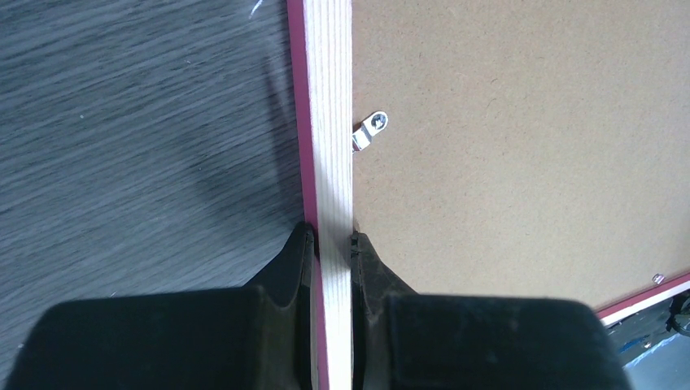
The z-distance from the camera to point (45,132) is 10.2cm.
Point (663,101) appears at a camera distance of 20.1cm.
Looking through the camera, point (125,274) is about 13.3cm away.
